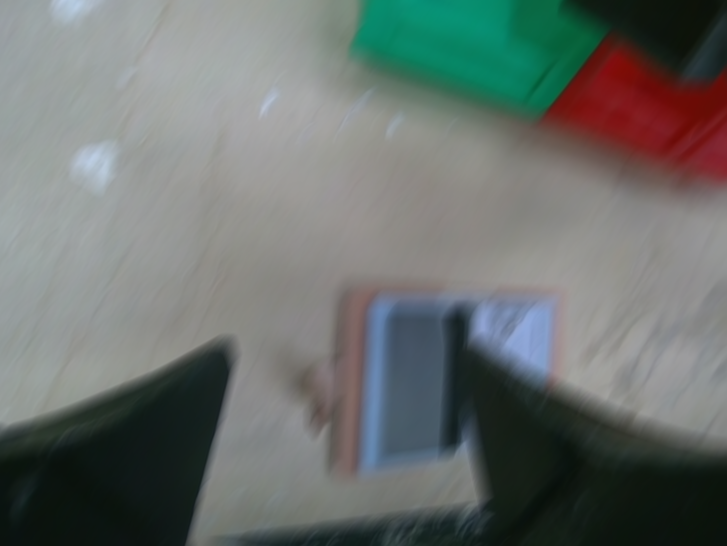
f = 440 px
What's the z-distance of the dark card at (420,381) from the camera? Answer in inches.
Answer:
9.8 inches.
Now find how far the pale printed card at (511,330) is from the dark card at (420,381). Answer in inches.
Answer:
2.7 inches.
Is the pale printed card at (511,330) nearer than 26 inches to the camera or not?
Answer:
Yep.
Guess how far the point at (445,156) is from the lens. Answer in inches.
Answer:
10.4 inches.
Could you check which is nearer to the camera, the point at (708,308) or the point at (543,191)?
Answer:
The point at (543,191).
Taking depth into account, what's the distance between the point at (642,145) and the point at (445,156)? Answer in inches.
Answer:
5.3 inches.
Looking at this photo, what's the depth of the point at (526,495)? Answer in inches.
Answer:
3.5 inches.
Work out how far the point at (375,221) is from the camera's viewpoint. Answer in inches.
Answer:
9.8 inches.
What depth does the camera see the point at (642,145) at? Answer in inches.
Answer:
11.3 inches.
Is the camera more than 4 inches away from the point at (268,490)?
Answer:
Yep.
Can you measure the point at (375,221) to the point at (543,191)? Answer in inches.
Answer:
5.0 inches.
